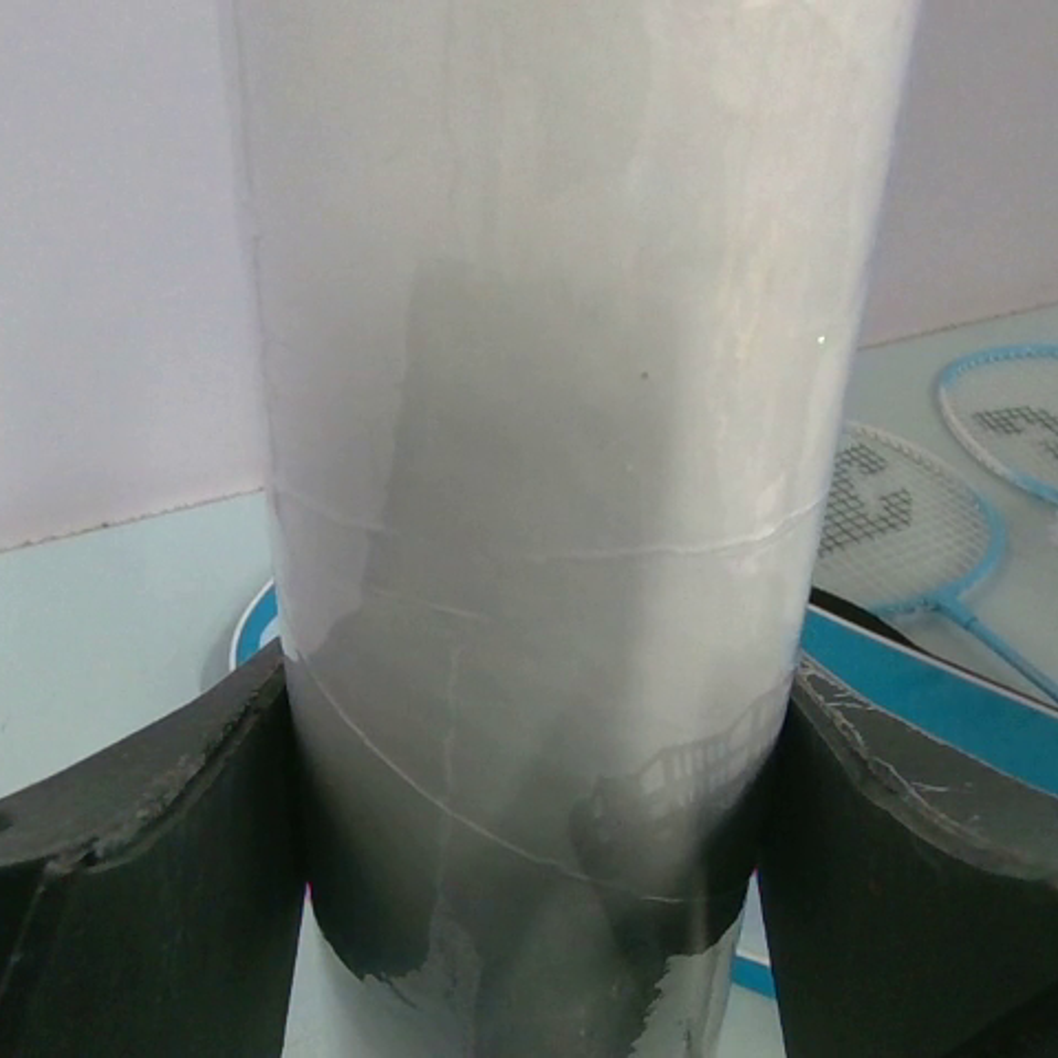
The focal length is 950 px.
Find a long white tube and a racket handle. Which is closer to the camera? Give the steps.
Long white tube: at (567, 177), depth ≈ 6.6 cm
Racket handle: at (962, 618), depth ≈ 51.0 cm
Comparison: 6.6 < 51.0
Answer: long white tube
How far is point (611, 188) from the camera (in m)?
0.07
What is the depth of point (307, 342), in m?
0.08
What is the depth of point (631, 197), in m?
0.07
